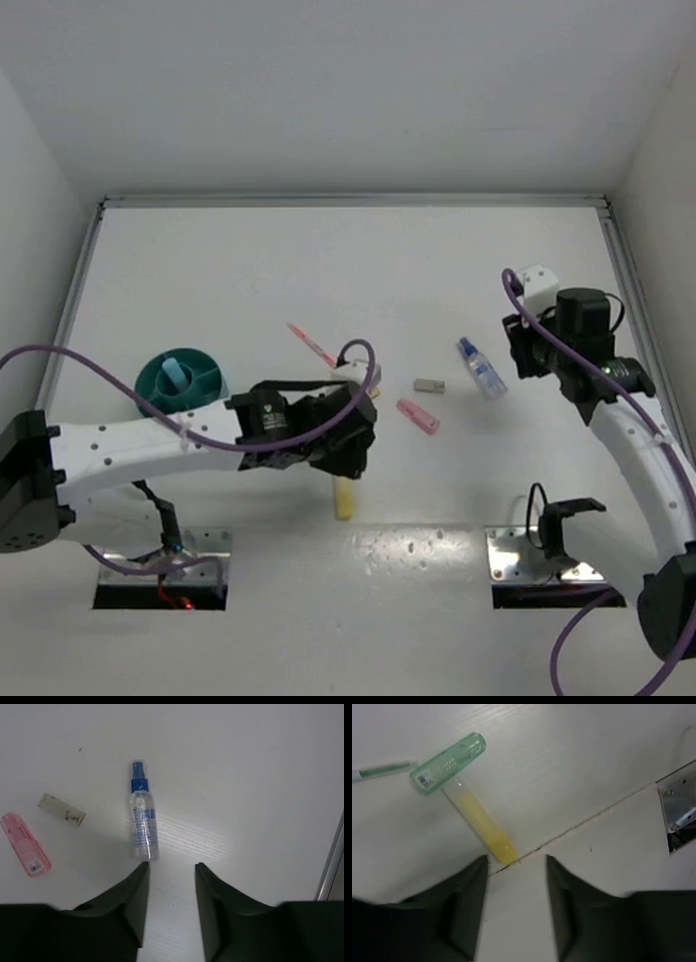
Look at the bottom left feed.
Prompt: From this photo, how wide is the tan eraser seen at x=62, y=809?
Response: ~2 centimeters

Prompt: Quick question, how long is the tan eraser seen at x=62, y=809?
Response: ~6 centimeters

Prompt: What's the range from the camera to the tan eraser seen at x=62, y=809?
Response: ~27 centimeters

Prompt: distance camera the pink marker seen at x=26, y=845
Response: ~26 centimeters

